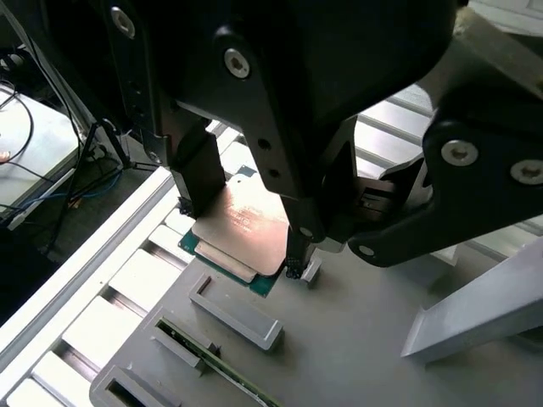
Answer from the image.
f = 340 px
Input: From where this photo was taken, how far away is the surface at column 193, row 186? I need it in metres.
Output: Close to 0.136 metres.
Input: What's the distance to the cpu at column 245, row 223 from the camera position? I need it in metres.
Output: Somewhere near 0.146 metres.
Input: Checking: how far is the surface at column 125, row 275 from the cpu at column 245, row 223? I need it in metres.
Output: Somewhere around 0.126 metres.
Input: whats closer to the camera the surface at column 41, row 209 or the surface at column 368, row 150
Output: The surface at column 368, row 150 is in front.
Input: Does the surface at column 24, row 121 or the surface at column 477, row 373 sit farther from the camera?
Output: The surface at column 24, row 121 lies farther out.
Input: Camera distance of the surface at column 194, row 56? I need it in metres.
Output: Its depth is about 0.072 metres.
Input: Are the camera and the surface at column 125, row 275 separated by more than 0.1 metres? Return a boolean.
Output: true
